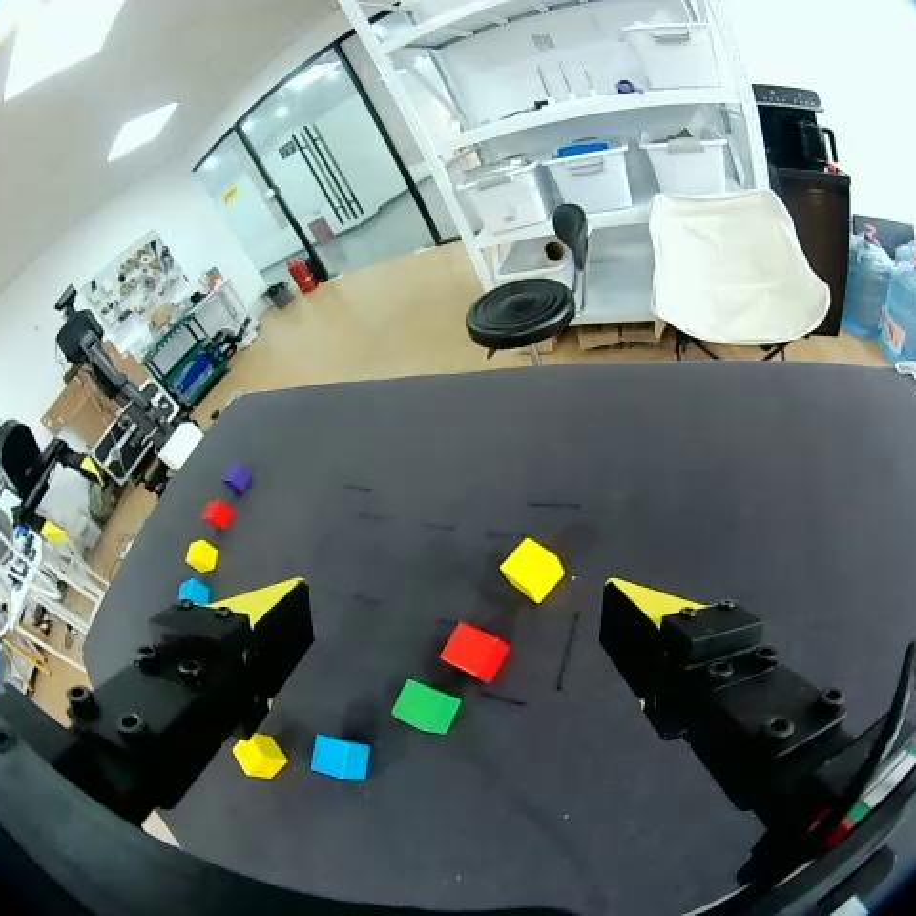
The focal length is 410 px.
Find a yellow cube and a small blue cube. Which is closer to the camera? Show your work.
Yellow cube: pixel (531, 567), depth: about 26.4 cm
Small blue cube: pixel (336, 758), depth: about 20.8 cm
Compare the depths: 20.8 < 26.4
Closer: small blue cube
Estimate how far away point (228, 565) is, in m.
0.430
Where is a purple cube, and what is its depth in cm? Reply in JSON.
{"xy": [239, 478], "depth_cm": 52.3}
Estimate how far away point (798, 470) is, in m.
0.245
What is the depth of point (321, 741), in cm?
22.1
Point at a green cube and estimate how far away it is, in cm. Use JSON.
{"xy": [430, 710], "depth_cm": 21.6}
